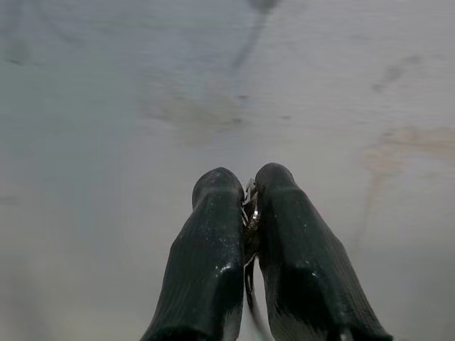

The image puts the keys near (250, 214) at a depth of 3.2in.
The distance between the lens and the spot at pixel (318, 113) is 11.5in.
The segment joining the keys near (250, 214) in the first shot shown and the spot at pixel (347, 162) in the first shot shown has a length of 10.6in.
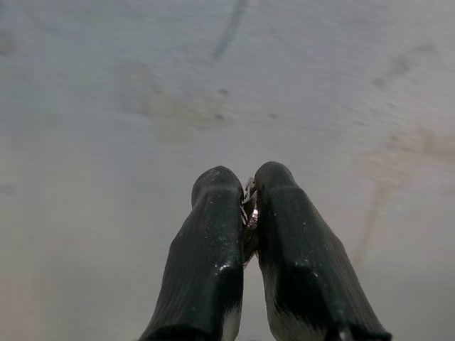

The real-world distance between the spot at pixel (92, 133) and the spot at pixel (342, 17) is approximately 10.9in.
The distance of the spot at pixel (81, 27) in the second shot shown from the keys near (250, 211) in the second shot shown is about 11.3in.
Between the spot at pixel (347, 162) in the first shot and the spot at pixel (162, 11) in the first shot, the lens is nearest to the spot at pixel (162, 11) in the first shot.
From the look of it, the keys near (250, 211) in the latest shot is 3.2in from the camera.
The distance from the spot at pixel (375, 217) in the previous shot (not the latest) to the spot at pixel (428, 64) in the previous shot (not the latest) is 7.0in.
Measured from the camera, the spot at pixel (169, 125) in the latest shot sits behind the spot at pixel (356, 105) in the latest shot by 2.0in.
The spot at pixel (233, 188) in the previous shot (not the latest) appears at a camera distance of 3.2in.
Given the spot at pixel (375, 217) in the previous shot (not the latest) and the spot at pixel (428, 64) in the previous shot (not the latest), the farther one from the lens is the spot at pixel (375, 217) in the previous shot (not the latest).
